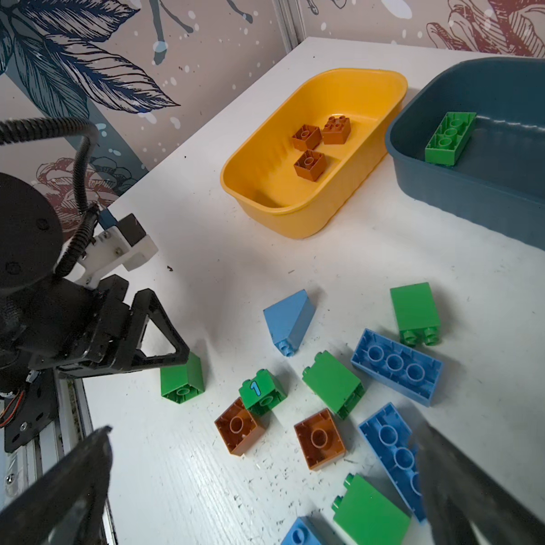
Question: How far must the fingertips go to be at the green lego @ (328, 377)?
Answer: 17.2cm.

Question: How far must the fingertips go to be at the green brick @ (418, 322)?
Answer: 20.1cm.

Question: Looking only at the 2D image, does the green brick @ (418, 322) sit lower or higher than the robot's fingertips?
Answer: Higher.

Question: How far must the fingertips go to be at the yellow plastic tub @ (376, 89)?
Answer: 44.6cm.

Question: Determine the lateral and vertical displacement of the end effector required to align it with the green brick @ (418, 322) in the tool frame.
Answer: 12.8cm to the right and 6.3cm down.

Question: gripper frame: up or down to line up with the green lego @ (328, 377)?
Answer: Down.

